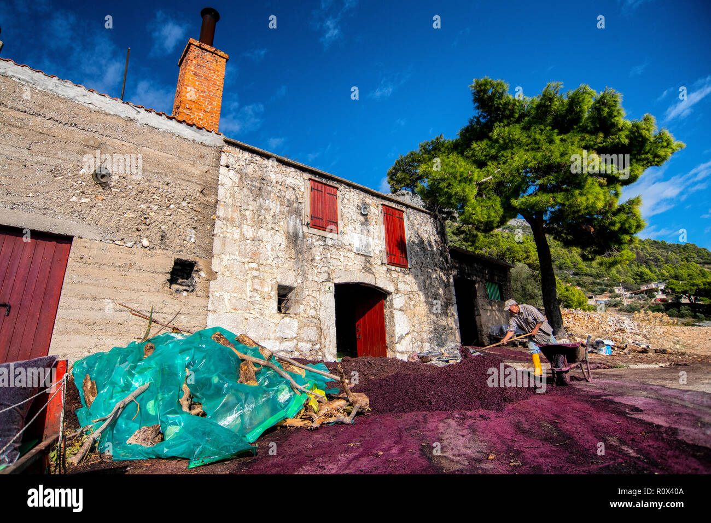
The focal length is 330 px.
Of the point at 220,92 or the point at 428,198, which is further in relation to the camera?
the point at 428,198

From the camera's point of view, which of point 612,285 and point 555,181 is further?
point 612,285

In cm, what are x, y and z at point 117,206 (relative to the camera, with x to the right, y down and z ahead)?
(-400, -92, 559)

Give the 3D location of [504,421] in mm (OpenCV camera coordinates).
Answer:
(1684, 1808, 3766)

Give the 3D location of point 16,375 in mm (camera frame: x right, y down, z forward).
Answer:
(-2101, 707, 2066)

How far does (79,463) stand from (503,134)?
12.1 meters

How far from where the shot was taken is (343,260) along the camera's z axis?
8.41 m

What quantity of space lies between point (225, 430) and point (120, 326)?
3.24 m

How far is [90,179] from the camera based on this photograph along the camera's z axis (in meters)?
5.43

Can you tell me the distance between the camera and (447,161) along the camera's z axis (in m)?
10.2

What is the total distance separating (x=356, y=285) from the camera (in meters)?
9.38

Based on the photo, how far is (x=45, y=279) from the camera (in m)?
4.91

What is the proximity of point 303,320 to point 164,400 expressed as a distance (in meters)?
3.87

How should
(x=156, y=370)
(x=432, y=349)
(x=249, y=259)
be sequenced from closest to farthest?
(x=156, y=370) → (x=249, y=259) → (x=432, y=349)

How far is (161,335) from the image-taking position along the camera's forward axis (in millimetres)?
4844

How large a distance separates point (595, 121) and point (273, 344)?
1123 cm

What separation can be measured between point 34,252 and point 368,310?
23.2ft

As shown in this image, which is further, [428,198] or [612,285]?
[612,285]

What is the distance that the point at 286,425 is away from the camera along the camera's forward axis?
4070 millimetres

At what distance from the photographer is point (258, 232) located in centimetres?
712

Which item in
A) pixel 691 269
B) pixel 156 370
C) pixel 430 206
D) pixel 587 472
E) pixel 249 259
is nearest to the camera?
pixel 587 472

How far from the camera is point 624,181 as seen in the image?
995 cm

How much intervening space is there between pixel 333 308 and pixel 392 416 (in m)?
3.66
